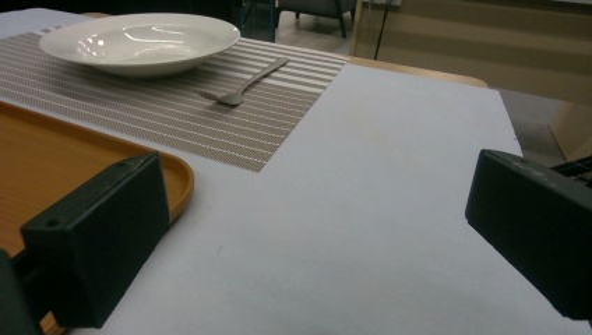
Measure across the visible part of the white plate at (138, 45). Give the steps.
True size ≈ 19.0 cm
Opposite edges: (39, 46), (231, 46)
Size in pixels = 231 − 39 = 192 px
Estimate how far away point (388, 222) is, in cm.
18.7
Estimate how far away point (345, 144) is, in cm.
25.6
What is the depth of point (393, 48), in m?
1.42
